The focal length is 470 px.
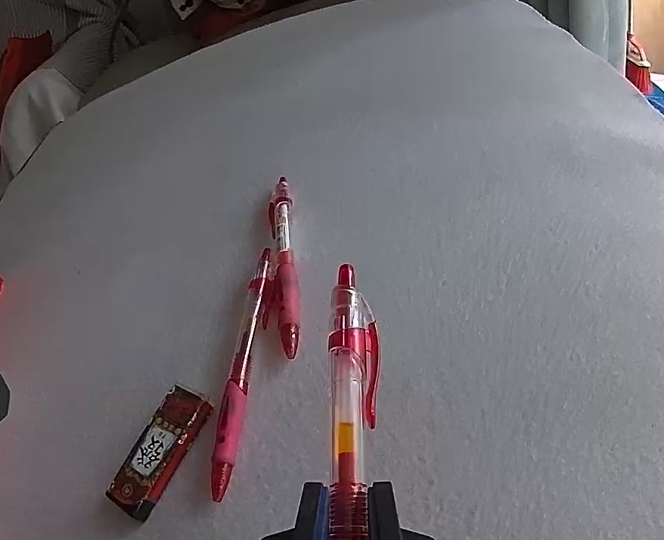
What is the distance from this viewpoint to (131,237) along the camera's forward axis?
13.41 inches

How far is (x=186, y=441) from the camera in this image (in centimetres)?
19.8

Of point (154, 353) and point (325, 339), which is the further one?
point (154, 353)

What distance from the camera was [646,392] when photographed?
15.8 centimetres

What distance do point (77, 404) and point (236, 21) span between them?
1.19 metres

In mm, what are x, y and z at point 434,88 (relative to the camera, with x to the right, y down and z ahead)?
(82, -155, 364)

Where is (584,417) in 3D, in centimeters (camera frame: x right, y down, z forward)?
(10.2, 5.4, 16.0)

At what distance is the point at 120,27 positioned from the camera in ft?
4.51

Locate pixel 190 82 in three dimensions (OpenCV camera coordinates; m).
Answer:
(-0.178, -0.249, 0.553)

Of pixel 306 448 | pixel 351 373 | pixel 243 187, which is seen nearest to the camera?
pixel 351 373

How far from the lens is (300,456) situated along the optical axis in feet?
0.60

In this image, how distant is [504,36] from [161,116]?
1.251ft

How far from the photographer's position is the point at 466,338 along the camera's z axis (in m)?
0.20

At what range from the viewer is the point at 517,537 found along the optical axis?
0.450 ft

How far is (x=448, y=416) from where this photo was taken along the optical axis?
178mm

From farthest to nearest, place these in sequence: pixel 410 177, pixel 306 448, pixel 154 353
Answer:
pixel 410 177
pixel 154 353
pixel 306 448

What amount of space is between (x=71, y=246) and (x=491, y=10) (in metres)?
0.52

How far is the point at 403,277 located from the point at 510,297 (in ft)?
0.18

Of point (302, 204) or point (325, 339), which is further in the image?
point (302, 204)

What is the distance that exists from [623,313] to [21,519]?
0.34 meters

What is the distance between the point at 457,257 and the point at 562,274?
54 millimetres

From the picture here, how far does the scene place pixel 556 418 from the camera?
163 mm

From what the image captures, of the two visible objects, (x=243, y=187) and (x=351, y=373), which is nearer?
(x=351, y=373)
